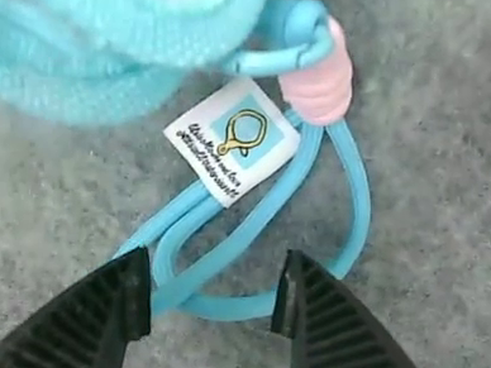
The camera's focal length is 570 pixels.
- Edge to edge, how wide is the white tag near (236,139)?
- 3.0 centimeters
